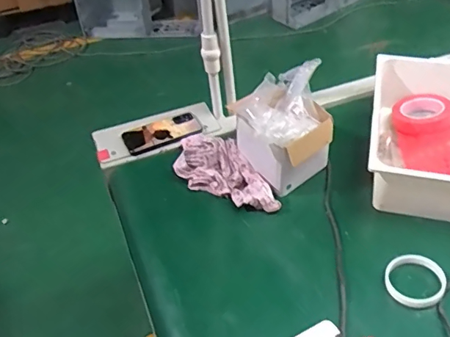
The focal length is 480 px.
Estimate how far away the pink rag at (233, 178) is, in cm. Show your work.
Edges: (173, 164), (281, 205)
Real span ≈ 21.7 cm
Apparent span = sqrt((281 - 173)^2 + (205 - 164)^2) = 116 px
Depth = focal length * real span / apparent span = 480 * 21.7 / 116 = 89.8 cm
